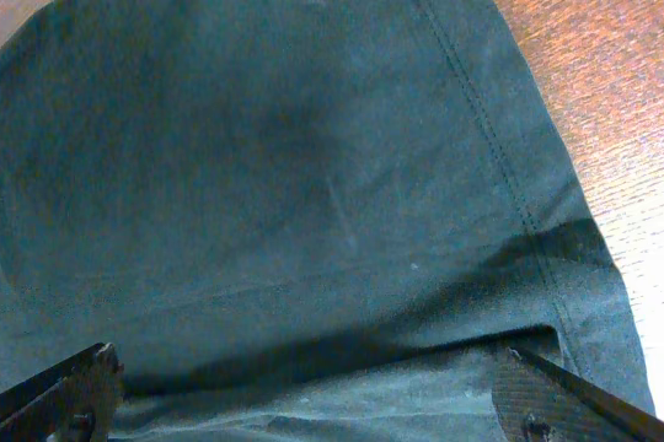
Horizontally speaking, is the cloth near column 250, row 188 right of the tool tip?
No
In the direction the gripper is pointing, how far off is the cloth? A rough figure will do. Write numbers in words.
Thirteen centimetres
